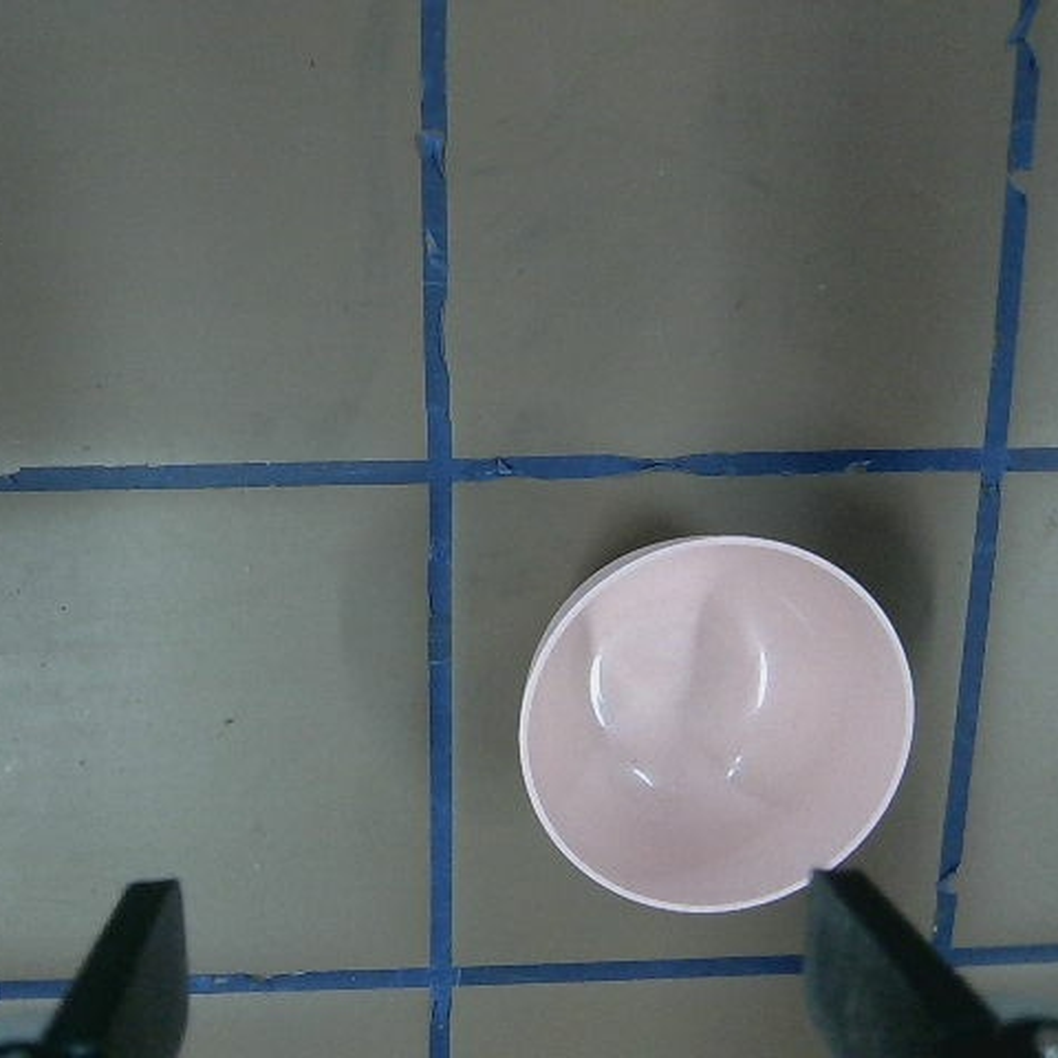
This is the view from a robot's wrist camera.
> Wider than 30 cm? I mean the bowl seen at column 715, row 721.
Nope.
> Distance of the bowl seen at column 715, row 721 from the lens? Use cm.
44.5 cm.
